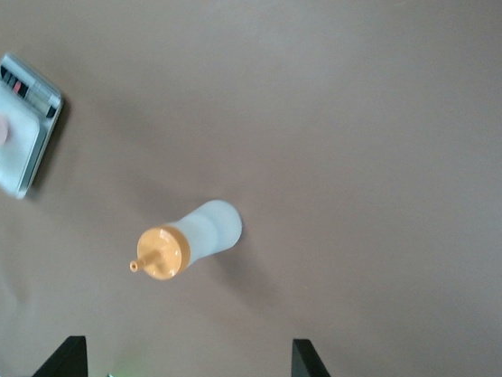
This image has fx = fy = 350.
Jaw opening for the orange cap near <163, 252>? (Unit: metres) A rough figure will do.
0.06 metres
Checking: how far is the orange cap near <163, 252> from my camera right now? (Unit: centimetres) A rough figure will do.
34 centimetres
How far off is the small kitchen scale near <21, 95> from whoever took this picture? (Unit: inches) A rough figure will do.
23 inches
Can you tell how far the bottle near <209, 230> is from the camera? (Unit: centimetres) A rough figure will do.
41 centimetres
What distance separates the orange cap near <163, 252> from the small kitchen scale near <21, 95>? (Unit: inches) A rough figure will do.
17 inches
